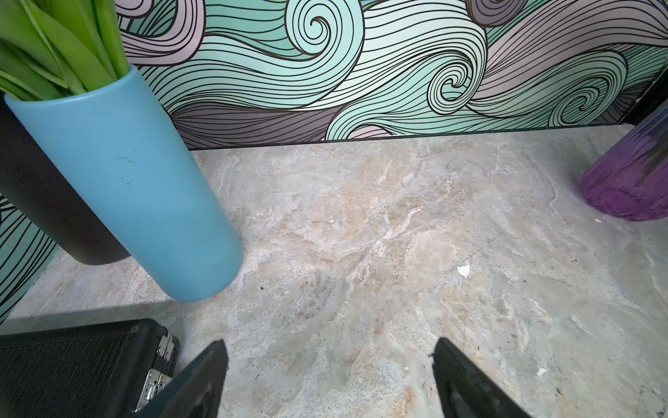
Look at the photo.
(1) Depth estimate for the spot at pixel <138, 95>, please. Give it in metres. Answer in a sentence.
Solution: I'd estimate 0.16 meters.
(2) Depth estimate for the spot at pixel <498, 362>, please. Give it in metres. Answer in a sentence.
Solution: I'd estimate 0.24 meters.
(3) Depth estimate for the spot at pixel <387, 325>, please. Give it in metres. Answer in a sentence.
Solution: I'd estimate 0.27 meters.
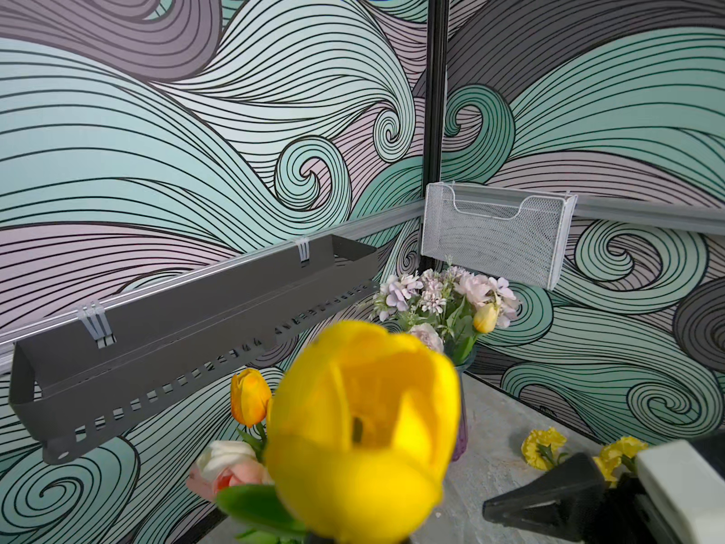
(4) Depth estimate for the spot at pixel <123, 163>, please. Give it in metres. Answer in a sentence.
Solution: I'd estimate 0.34 meters.
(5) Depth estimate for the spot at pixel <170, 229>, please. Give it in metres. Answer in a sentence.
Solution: I'd estimate 0.39 meters.
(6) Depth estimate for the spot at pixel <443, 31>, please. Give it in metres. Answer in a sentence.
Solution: I'd estimate 0.62 meters.
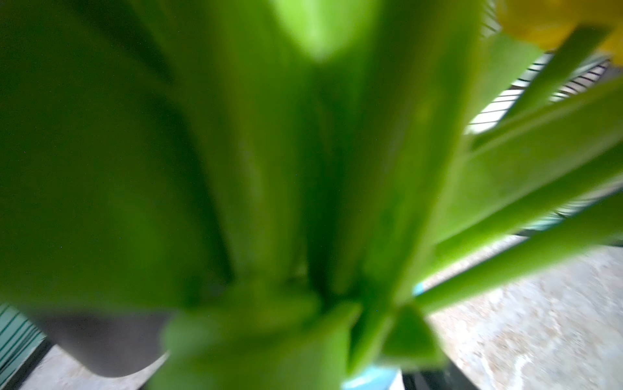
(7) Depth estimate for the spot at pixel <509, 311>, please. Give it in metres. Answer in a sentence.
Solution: I'd estimate 0.31 meters.
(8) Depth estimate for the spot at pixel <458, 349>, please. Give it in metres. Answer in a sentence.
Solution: I'd estimate 0.26 meters.
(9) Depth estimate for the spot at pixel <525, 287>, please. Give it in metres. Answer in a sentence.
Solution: I'd estimate 0.34 meters.
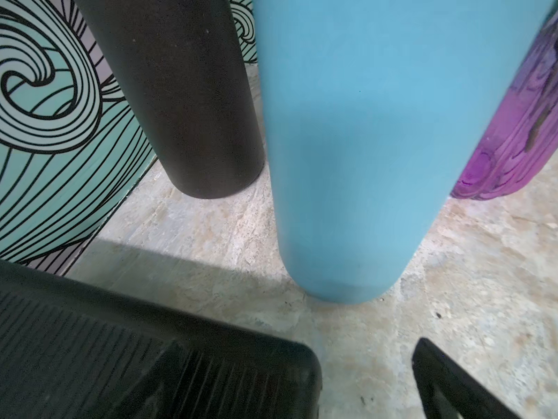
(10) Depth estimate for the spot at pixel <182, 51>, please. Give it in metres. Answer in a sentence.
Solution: I'd estimate 0.15 meters.
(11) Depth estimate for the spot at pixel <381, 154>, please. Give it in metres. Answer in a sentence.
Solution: I'd estimate 0.07 meters.
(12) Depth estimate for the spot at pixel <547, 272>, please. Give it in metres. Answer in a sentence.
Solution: I'd estimate 0.17 meters.
